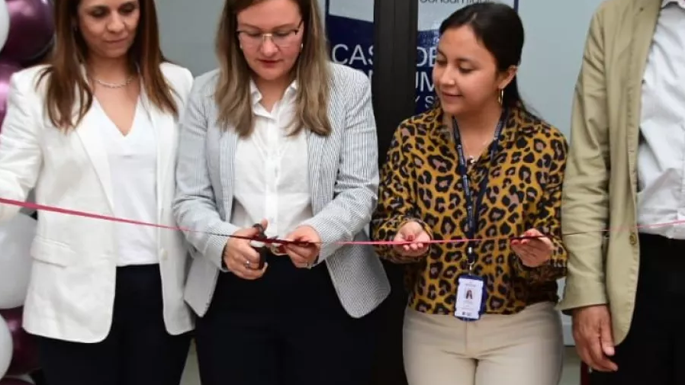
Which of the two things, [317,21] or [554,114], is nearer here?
[317,21]

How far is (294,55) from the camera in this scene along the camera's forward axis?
208 cm

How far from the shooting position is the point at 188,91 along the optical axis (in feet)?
7.40

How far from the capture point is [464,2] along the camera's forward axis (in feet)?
14.8

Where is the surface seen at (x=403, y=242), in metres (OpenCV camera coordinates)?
(0.12, 0.10, 1.96)

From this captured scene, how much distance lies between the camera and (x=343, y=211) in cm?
203

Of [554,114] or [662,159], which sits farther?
[554,114]

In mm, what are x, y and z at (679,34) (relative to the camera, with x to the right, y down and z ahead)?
(676, -317, 1924)

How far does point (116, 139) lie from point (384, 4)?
849 mm

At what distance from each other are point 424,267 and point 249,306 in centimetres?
38

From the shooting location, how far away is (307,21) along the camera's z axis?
2084 mm

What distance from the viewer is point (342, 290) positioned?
81.8 inches

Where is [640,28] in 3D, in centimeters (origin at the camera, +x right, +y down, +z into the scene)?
(61, -33, 195)

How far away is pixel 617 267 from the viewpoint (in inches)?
76.0

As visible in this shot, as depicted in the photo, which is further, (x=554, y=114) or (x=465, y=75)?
(x=554, y=114)

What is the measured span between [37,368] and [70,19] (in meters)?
0.96

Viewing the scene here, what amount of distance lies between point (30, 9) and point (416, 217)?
1123 millimetres

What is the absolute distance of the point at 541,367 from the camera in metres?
2.06

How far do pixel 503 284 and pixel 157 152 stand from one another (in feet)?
2.64

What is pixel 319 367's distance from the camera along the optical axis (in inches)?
82.0

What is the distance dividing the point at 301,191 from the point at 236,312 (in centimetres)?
30
